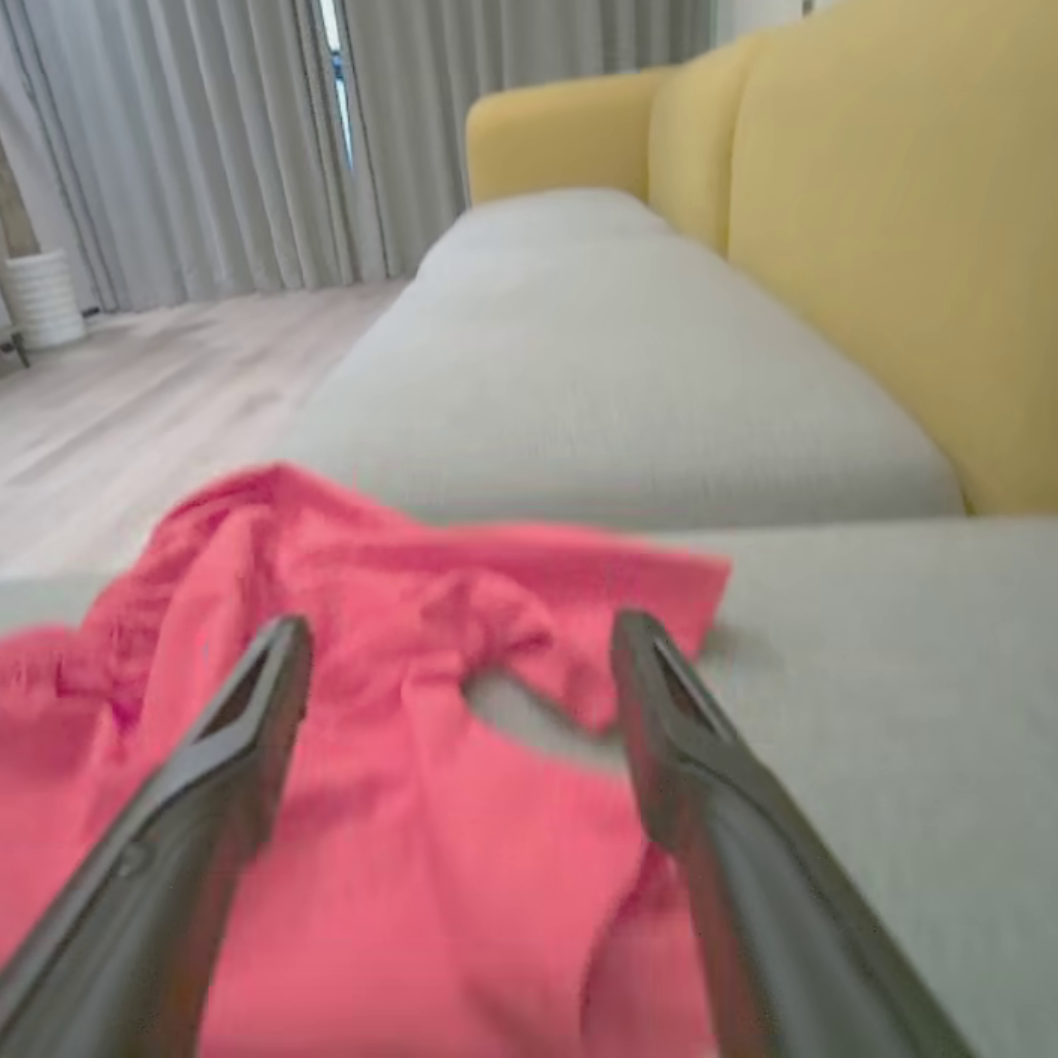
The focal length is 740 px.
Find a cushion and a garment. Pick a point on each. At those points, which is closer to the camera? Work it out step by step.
Cushion: at (586, 384), depth ≈ 60.7 cm
Garment: at (458, 917), depth ≈ 16.5 cm
Compare the depths: 16.5 < 60.7
Closer to the camera: garment
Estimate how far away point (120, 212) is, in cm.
343.4
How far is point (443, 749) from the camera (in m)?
0.211
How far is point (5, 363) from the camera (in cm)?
289.4
